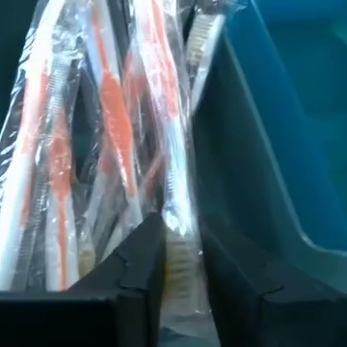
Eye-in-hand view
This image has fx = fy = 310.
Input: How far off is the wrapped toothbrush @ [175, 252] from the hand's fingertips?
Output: 0.8 in
